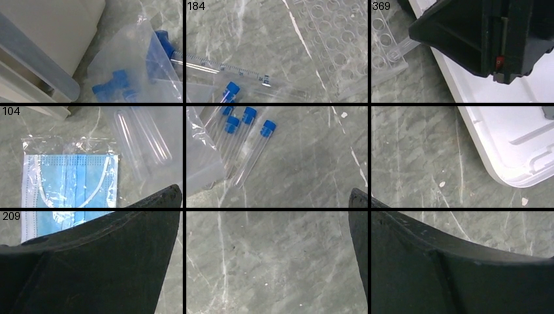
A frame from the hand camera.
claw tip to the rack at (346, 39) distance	10.2 inches
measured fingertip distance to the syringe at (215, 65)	8.6 inches
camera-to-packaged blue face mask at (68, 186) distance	11.6 inches
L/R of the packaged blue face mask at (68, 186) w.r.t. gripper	left
